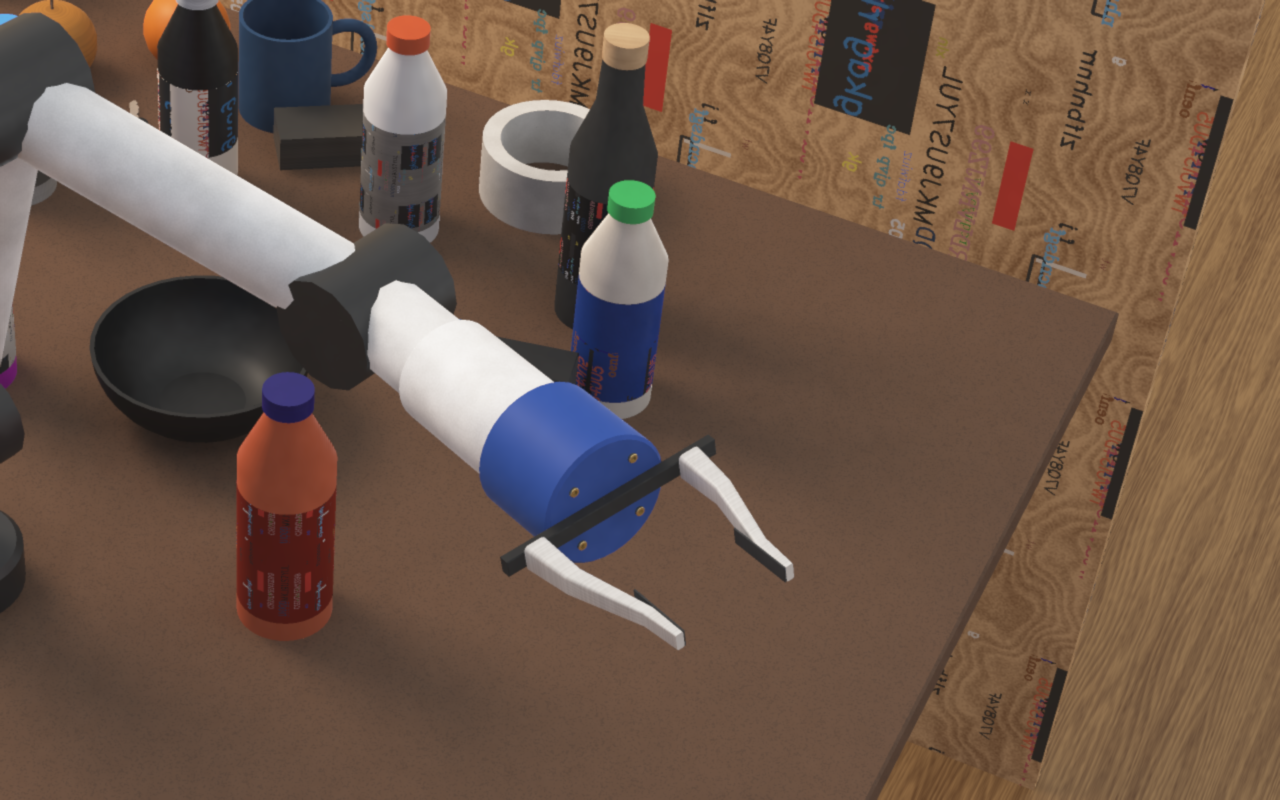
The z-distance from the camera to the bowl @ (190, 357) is 184 centimetres.
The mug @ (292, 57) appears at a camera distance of 201 centimetres.
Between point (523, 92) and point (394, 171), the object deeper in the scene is point (523, 92).
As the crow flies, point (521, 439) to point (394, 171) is 69 centimetres.
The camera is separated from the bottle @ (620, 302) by 178 centimetres.
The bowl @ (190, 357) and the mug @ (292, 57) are 29 centimetres apart.
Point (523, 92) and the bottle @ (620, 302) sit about 70 centimetres from each other.
